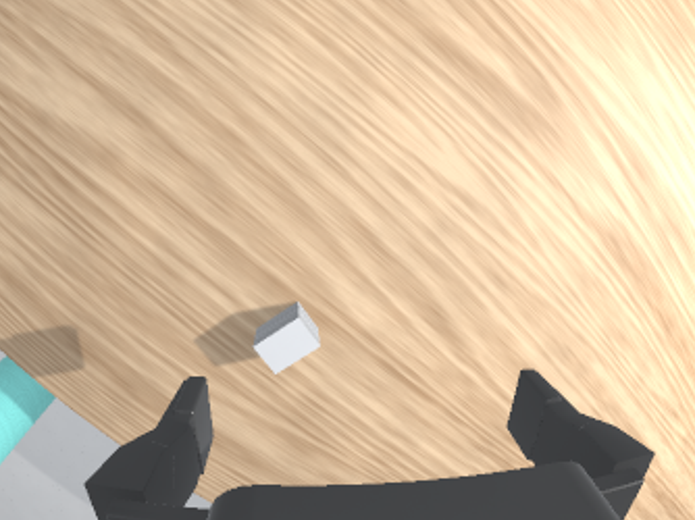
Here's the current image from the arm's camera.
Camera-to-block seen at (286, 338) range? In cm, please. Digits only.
25.4
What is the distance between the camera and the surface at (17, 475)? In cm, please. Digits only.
97.1
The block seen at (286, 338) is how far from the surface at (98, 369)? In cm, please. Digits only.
14.7
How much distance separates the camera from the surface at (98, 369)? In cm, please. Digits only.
27.5
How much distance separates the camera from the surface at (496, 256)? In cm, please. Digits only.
28.8
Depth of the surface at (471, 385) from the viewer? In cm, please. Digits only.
31.1
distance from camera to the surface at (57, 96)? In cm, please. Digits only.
22.8
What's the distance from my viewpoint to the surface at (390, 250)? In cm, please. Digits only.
27.9
